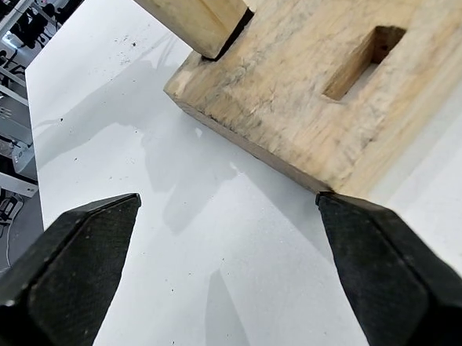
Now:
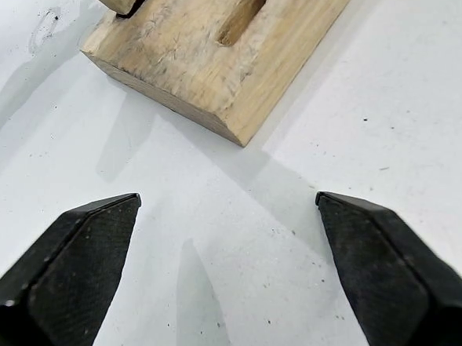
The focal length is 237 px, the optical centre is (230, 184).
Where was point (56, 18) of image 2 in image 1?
[134, 44]
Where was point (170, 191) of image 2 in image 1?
[259, 232]
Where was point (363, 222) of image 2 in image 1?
on the gripper
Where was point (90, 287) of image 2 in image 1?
on the gripper
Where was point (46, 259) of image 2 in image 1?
on the gripper
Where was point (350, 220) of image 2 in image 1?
on the gripper
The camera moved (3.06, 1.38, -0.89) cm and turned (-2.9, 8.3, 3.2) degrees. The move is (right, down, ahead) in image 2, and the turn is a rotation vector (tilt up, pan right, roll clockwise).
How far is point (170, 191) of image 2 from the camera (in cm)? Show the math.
In image 1: (259, 232)
Lens distortion: small
Without the rotation = (259, 232) rotated by (2.9, -8.3, -3.2) degrees = (227, 219)
Disparity in x = 227 - 170 = 57 px
Pixels from centre = 227 - 230 = -3 px
Depth = (focal length × move right - pixels from centre × move ahead) / disparity = (237 × 3.06 - (-3) × (-0.89)) / 57 = (725.22 - 2.67) / 57 = 722.55 / 57 = 12.7 cm
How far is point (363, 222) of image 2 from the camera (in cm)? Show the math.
In image 1: it moves with the camera, so can't triangulate
Estimated depth ≈ 6.8 cm
